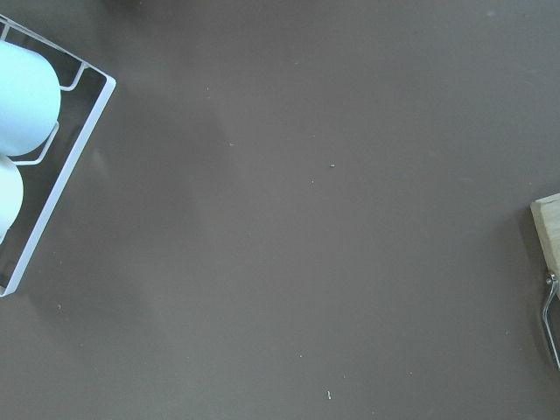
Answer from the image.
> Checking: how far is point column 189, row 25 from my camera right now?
332 millimetres
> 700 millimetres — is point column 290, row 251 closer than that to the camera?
Yes
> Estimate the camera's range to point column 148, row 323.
361 millimetres
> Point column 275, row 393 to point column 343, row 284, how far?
115 millimetres
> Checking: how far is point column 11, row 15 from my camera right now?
342 millimetres
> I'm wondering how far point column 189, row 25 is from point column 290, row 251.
204 millimetres
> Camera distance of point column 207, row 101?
338 millimetres
